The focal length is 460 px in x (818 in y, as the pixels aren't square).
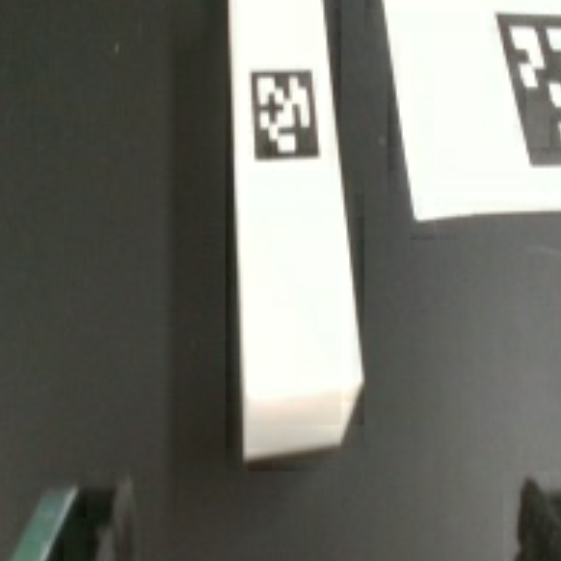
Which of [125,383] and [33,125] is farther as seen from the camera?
[33,125]

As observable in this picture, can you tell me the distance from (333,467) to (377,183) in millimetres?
65

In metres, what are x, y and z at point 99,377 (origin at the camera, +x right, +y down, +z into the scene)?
(-0.055, 0.017, 0.143)

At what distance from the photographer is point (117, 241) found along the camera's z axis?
15.6 cm

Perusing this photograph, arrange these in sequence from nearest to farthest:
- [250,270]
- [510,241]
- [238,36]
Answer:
[250,270] → [238,36] → [510,241]

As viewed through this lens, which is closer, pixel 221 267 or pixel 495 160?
pixel 221 267

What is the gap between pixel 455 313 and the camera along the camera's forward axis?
158mm

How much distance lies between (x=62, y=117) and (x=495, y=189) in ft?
0.534

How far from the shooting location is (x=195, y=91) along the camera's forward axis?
176 mm

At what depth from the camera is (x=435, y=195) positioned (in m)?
0.172

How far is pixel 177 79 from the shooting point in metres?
0.177

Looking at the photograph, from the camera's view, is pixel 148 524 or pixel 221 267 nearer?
pixel 148 524

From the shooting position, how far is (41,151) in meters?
0.164

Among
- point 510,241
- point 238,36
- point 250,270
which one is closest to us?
point 250,270

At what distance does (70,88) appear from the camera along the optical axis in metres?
0.172

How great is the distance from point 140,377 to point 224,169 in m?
0.052

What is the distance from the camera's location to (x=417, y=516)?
13.8 centimetres

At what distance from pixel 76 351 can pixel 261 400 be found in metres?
0.064

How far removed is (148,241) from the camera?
157 millimetres

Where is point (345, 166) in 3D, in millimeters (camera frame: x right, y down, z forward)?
(25, -24, 172)

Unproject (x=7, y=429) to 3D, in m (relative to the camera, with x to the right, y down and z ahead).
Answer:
(-0.079, 0.024, 0.137)

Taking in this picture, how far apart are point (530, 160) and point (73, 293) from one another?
0.563 feet

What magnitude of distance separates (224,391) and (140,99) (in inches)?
2.88
